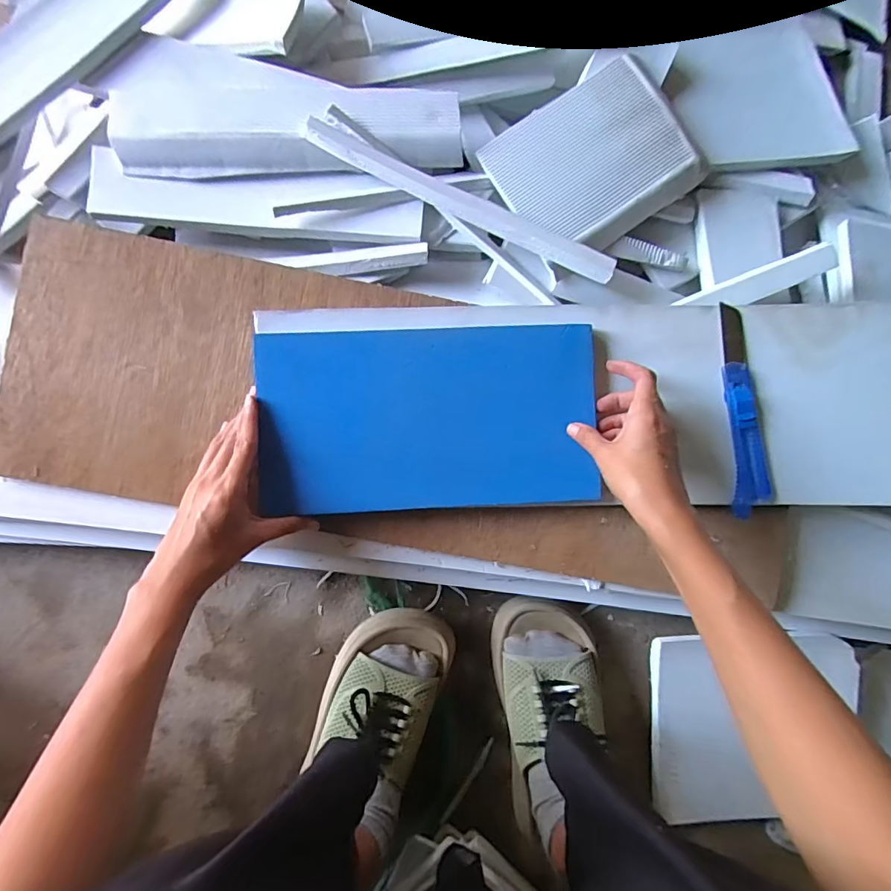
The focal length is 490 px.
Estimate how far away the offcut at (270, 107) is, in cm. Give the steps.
Edges: (108, 112), (459, 112)
Actual size ≈ 30.0 cm
Apparent size = 459 - 108 = 351 px
Depth = focal length × actual size / apparent size = 490 × 30.0 / 351 = 41.9 cm
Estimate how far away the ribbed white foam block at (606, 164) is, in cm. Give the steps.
Edges: (507, 207), (668, 101)
Actual size ≈ 17.8 cm
Apparent size = √((668 - 507)² + (207 - 101)²) = 193 px
Depth = focal length × actual size / apparent size = 490 × 17.8 / 193 = 45.2 cm
